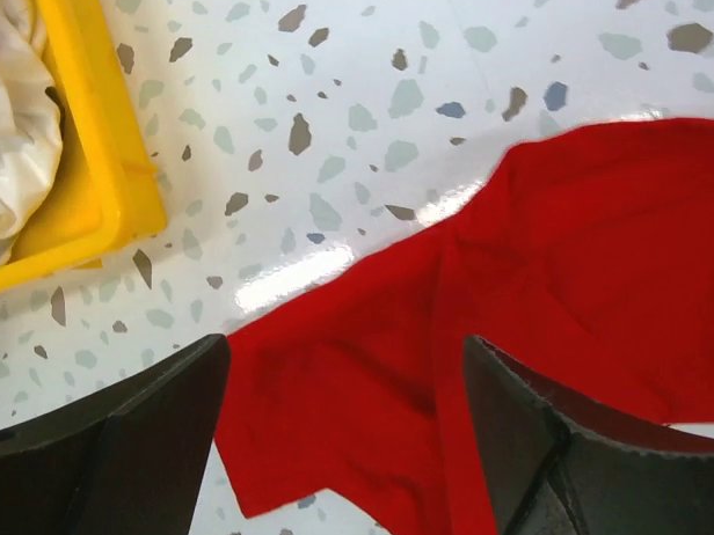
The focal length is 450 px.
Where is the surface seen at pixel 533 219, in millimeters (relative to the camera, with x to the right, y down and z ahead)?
(95, -26, 241)

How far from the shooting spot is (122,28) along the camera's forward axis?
0.984 feet

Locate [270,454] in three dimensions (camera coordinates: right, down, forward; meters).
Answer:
(-0.054, 0.118, 0.284)

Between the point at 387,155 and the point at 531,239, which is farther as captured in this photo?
the point at 387,155

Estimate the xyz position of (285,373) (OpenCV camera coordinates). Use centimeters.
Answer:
(-4.4, 6.6, 28.1)

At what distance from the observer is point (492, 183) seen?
245 mm

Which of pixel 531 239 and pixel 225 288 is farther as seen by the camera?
pixel 225 288

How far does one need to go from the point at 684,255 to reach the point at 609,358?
2.64 inches

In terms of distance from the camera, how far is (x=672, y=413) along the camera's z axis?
0.230 metres

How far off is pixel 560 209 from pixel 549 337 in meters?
0.070

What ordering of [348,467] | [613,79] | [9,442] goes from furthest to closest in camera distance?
1. [348,467]
2. [613,79]
3. [9,442]

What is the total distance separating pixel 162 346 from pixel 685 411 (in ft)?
1.021

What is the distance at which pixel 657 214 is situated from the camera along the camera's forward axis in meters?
0.233

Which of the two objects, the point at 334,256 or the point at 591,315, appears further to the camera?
the point at 334,256

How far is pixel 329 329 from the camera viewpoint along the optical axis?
0.274 metres

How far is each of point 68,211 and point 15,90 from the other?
7.7cm

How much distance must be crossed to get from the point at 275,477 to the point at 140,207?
0.605 ft

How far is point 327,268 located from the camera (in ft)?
0.905

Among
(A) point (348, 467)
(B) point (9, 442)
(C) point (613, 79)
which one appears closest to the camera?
(B) point (9, 442)

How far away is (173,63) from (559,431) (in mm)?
311

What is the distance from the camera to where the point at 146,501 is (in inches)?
3.62

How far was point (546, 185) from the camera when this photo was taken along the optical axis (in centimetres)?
24.1

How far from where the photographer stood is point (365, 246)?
0.270 metres
